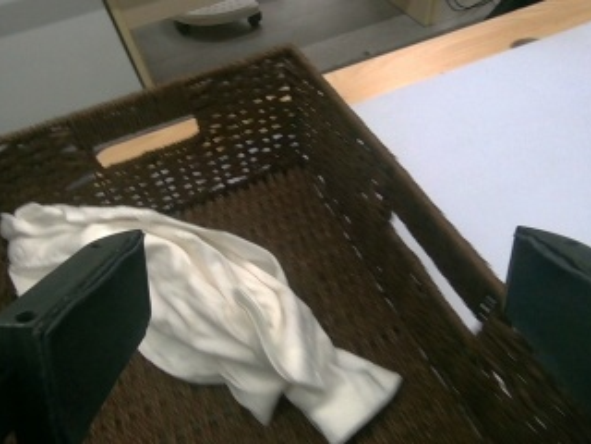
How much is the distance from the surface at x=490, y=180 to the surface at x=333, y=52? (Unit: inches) That's roughly 54.9in.
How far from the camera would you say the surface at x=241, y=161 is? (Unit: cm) Depth: 35.3cm.
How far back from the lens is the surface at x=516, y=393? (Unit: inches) I'd estimate 7.2in.
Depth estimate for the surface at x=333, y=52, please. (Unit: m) 1.593m, roughly.
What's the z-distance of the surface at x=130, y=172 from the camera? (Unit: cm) Maybe 31.4cm.
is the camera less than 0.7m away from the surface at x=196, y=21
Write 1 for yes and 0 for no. 0
